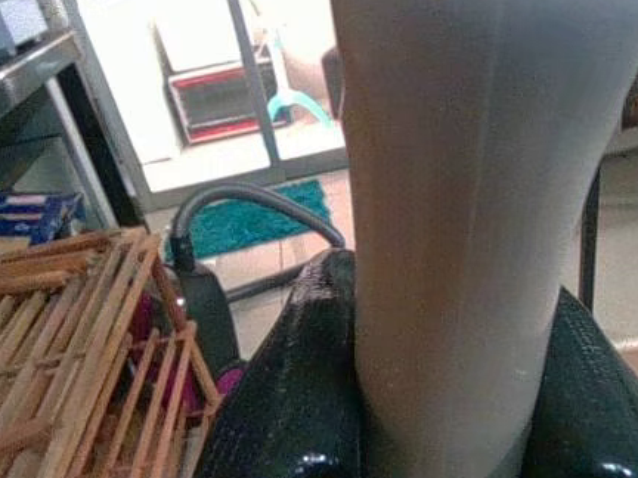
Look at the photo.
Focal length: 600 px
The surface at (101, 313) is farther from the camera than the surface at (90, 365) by 10.4 cm.
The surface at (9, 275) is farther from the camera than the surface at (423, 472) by 81.5 cm.
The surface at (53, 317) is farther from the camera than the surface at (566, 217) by 73.4 cm.
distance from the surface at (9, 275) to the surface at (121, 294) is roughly 18.3 cm
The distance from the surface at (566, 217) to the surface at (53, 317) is 82.0 cm.
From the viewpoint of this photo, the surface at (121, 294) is 81.7 cm away.
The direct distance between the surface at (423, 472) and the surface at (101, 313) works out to 77.6 cm.
